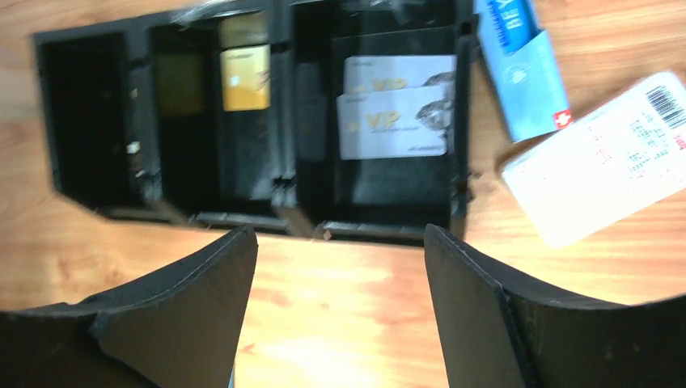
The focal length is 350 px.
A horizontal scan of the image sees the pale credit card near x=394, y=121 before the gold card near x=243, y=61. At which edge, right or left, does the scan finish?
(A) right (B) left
(B)

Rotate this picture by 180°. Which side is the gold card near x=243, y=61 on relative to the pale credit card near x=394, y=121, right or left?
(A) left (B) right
(B)

